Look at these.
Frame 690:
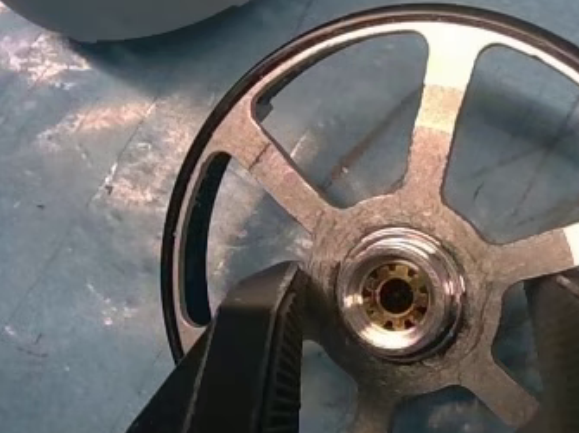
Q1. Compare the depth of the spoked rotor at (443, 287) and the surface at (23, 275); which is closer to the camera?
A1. That's the spoked rotor at (443, 287).

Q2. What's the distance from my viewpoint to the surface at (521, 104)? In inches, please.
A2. Roughly 5.1 inches.

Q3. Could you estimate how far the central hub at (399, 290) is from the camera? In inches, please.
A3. 3.7 inches from the camera.

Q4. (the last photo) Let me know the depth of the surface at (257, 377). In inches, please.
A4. Depth: 2.7 inches.

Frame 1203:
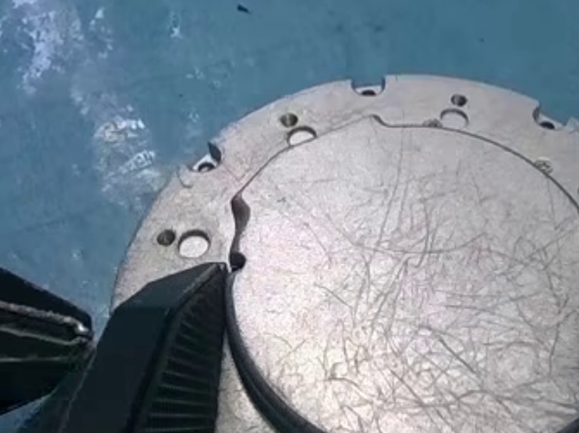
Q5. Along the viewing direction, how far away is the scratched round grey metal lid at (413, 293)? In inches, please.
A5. Approximately 3.8 inches.

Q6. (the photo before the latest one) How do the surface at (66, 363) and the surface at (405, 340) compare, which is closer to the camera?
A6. The surface at (405, 340).

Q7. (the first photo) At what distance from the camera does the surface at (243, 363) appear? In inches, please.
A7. Maybe 2.8 inches.

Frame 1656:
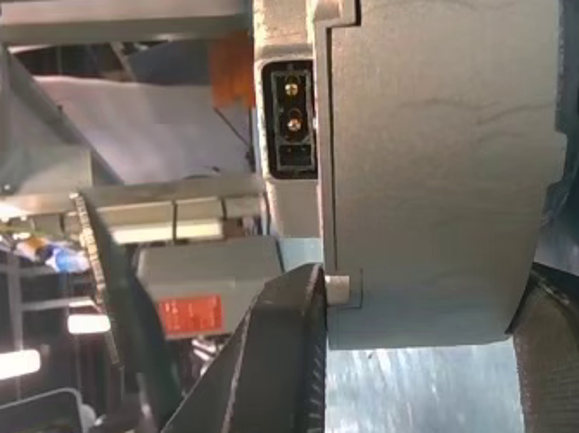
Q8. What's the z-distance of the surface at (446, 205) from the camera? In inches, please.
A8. It's 3.1 inches away.

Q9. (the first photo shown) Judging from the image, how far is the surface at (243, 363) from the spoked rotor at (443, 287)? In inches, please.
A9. I get 1.3 inches.

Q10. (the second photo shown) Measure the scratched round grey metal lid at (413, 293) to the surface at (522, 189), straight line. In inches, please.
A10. That's roughly 1.0 inches.

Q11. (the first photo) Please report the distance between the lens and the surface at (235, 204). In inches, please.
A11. 5.6 inches.

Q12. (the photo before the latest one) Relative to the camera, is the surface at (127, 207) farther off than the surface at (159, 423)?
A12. yes

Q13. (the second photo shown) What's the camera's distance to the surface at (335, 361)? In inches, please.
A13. That's 3.6 inches.

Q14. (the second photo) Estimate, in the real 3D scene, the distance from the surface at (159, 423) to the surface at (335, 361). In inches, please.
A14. roughly 1.1 inches

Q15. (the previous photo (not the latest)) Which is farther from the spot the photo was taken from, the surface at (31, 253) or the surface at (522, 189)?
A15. The surface at (31, 253) is the farther one.

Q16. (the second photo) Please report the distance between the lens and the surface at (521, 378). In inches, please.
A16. The camera is 3.5 inches from the surface at (521, 378).

